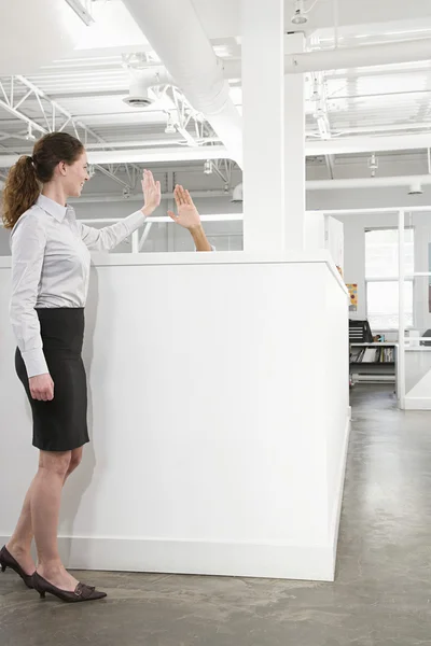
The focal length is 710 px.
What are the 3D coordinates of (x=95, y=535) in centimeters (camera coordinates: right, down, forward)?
(-45, 80, 269)

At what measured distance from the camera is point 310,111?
379 inches

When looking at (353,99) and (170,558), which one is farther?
(353,99)

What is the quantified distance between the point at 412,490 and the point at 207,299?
6.93ft

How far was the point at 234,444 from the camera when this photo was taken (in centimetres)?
263

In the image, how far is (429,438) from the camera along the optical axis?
5.98 m

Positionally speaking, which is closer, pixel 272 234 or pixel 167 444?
pixel 167 444

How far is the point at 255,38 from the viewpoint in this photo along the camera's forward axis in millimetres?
3354

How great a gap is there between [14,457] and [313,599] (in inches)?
48.3

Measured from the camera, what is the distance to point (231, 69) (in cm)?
482

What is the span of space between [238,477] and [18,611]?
868 mm

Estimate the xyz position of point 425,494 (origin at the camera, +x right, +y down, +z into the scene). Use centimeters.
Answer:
(116, 95, 396)

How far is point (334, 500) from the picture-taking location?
3119 millimetres

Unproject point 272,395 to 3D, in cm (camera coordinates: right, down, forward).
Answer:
(21, 27, 261)

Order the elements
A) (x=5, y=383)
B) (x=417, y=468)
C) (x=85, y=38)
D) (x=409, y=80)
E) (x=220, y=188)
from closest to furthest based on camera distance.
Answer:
(x=5, y=383), (x=417, y=468), (x=85, y=38), (x=409, y=80), (x=220, y=188)

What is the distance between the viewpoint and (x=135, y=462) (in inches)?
106

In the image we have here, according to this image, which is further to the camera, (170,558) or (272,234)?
(272,234)

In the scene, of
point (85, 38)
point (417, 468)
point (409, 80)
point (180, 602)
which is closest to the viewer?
point (180, 602)

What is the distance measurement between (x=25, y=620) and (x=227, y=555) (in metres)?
0.75

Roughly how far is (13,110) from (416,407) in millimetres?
5945

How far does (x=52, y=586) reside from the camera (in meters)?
2.34

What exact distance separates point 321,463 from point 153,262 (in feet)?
3.15

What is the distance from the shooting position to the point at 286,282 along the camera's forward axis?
2594 millimetres
